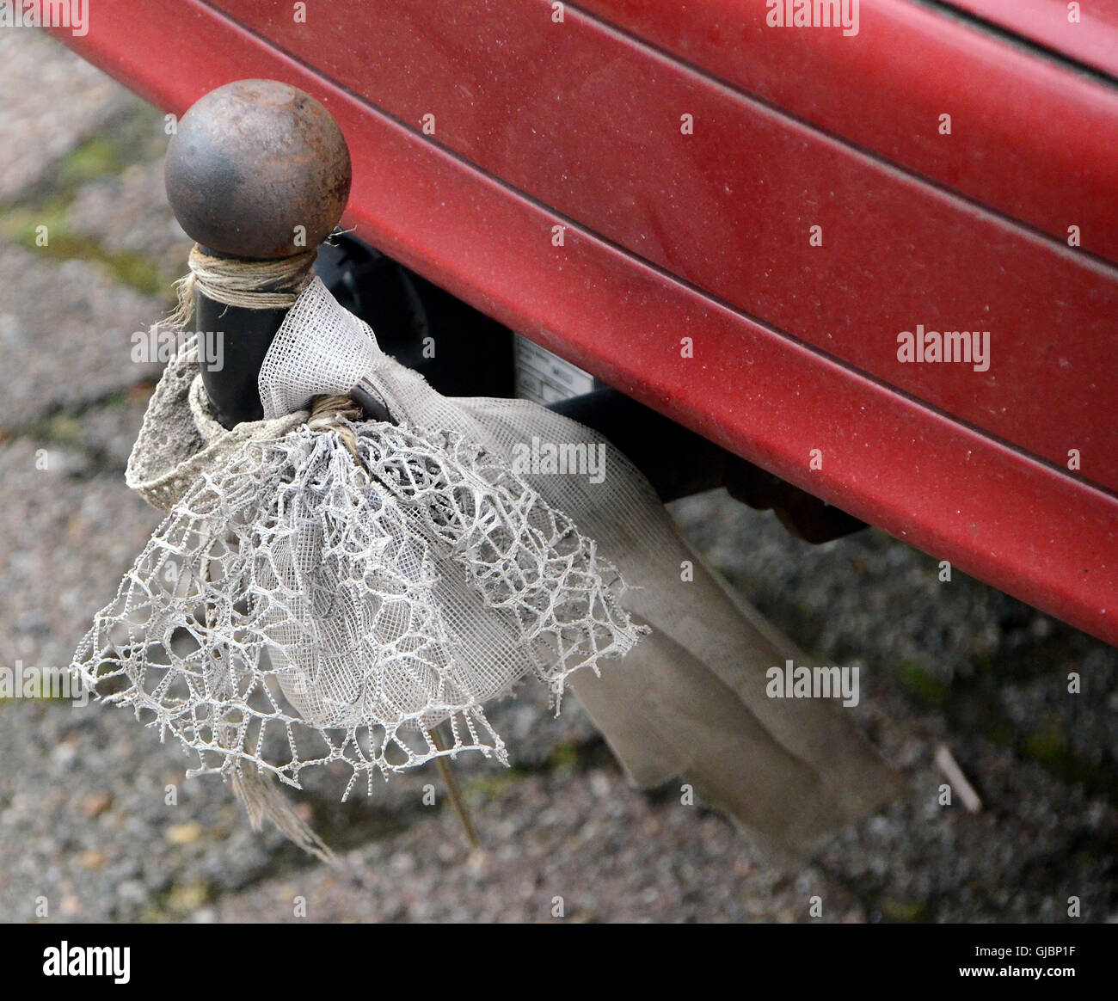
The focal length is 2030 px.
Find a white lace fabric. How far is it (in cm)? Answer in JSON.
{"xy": [439, 598], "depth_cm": 59.5}
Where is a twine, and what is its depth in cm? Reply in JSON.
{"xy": [242, 282], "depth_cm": 55.9}
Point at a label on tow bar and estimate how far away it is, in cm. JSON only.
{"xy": [547, 375], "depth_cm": 73.4}
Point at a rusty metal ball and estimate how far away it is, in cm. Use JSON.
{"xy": [258, 171], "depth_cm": 53.0}
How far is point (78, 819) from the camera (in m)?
0.79
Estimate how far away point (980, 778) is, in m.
0.81
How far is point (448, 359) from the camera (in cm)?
74.4
